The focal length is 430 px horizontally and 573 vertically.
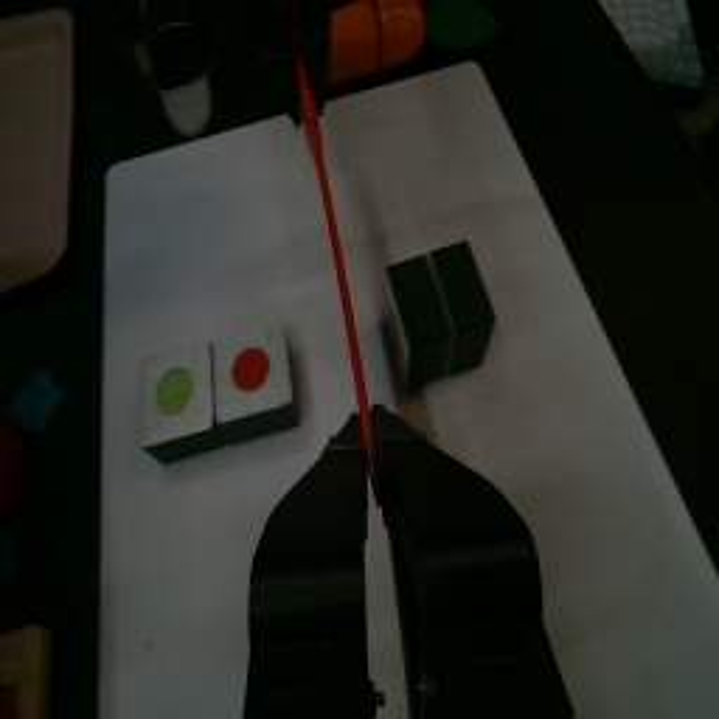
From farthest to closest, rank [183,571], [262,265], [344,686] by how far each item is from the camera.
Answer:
[262,265]
[183,571]
[344,686]

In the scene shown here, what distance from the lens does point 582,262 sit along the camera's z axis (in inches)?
9.87

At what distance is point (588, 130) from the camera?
0.285m

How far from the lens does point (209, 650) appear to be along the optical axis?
19.2 cm

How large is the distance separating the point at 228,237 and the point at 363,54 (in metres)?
0.135

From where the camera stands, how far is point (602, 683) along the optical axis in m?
0.180

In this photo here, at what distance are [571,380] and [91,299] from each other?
0.279 metres

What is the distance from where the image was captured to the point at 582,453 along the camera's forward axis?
0.698 ft

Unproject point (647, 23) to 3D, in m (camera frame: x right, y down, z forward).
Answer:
(0.224, -0.201, 0.334)

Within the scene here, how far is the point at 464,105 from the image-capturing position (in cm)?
29.6

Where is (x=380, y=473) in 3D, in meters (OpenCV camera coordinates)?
(0.006, 0.022, 0.121)

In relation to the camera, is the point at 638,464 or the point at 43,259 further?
the point at 43,259

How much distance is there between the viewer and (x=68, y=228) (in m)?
0.279

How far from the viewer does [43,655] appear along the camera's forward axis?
0.633ft

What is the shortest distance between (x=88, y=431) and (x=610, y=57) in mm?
386

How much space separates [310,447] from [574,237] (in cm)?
18.1

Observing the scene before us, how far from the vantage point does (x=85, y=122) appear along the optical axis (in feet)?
1.034

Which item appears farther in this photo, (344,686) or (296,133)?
(296,133)

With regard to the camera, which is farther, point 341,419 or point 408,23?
point 408,23

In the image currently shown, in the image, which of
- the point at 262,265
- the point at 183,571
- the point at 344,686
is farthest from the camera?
the point at 262,265

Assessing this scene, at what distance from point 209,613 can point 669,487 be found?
222mm

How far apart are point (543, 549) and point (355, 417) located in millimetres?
124

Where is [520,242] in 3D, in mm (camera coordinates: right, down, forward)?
(96, -55, 256)
